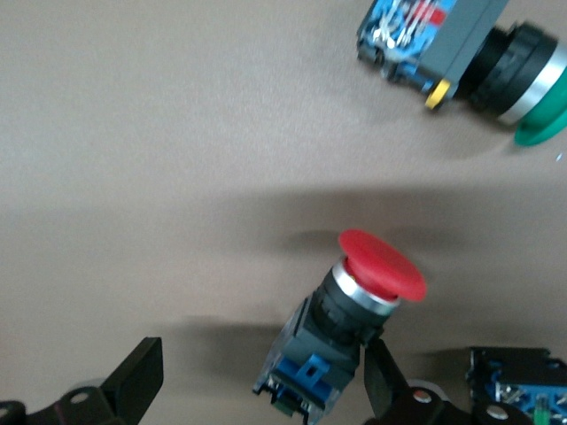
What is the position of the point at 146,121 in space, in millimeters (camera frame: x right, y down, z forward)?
(-67, -46, 164)

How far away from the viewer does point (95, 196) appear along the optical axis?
0.175 metres

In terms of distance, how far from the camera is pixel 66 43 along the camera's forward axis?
0.164 meters

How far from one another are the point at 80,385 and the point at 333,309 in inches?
6.41

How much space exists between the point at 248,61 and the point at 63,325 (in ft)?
0.574

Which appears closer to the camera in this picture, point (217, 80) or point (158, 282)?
point (217, 80)

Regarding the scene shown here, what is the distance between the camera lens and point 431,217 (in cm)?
15.4

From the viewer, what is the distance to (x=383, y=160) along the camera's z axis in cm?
15.2

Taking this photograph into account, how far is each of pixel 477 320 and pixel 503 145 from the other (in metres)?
0.081

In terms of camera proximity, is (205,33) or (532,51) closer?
(532,51)

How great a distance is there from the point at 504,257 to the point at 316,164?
0.094 metres

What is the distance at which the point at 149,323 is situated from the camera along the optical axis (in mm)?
184

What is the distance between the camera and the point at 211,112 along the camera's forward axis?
6.25 inches

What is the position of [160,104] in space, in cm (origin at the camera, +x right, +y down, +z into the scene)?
(-5.9, -5.3, 16.2)

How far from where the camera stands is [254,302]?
0.173m

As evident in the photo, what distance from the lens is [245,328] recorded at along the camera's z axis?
17.6 cm

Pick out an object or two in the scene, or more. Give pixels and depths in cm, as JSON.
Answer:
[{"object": "red button", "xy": [359, 328], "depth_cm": 14.0}]

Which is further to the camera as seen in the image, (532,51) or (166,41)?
(166,41)
